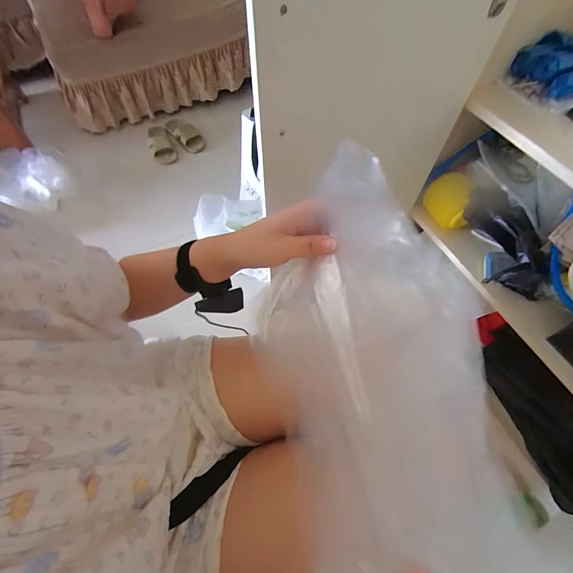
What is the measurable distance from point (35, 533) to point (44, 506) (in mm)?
15

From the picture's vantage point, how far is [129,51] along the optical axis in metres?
1.31

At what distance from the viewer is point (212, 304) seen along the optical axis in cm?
42.5

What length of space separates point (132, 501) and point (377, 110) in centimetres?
67.0

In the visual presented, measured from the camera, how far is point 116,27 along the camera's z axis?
4.172 ft

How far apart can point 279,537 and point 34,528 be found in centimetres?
25.3

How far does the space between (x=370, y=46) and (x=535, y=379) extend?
0.78 meters

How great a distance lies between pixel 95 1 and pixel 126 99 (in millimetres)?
422

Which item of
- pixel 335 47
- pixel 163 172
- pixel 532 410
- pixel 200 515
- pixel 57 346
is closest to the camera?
pixel 57 346

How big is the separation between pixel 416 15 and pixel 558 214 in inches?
16.16

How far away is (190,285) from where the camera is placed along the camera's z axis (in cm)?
40.0

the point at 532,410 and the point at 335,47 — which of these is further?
the point at 532,410

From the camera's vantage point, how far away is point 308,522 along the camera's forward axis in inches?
14.16

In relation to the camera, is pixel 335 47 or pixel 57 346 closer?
pixel 57 346

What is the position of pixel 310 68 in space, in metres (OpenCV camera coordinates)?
(0.039, -0.354, 0.497)

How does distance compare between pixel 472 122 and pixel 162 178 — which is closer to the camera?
pixel 472 122

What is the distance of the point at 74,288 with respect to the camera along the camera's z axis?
0.25 metres

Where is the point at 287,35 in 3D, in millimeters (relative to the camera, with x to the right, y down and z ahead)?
(1, -355, 433)

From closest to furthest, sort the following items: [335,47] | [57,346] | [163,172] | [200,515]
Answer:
[57,346], [200,515], [335,47], [163,172]

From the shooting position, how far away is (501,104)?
1.659ft

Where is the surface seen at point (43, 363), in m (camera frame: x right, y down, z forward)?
(-0.187, 0.059, 0.236)

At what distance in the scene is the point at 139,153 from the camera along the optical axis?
4.814 feet

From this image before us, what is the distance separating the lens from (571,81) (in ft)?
1.50
